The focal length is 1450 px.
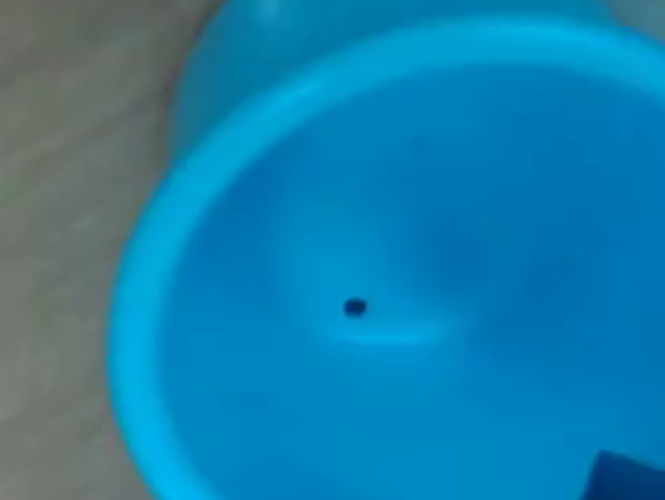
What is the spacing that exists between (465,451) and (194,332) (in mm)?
56

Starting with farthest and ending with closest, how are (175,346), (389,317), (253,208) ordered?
1. (389,317)
2. (253,208)
3. (175,346)

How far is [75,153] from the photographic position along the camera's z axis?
262 mm

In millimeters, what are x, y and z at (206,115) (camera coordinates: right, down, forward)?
(-18, -19, 210)

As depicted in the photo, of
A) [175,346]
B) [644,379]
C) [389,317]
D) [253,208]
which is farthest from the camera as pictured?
[389,317]

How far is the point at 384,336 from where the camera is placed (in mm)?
279

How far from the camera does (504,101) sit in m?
0.25

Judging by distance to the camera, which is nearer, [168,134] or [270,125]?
[270,125]

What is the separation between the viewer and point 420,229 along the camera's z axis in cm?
27.1

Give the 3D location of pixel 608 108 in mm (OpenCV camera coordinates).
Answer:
(43, -22, 227)

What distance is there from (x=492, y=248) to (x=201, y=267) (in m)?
0.07

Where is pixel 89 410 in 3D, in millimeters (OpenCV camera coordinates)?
(-48, 32, 290)

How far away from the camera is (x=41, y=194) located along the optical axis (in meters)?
0.27

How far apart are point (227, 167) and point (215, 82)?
0.04 metres

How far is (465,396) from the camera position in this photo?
26.5cm

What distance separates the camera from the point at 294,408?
0.25m

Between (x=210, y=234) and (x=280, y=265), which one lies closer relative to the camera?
(x=210, y=234)

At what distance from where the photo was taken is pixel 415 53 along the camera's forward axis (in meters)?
0.18

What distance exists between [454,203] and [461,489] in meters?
0.06

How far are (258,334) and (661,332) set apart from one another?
0.228 feet

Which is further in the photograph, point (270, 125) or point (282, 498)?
point (282, 498)

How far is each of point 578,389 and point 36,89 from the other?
4.23 inches

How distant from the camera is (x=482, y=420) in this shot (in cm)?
25.8
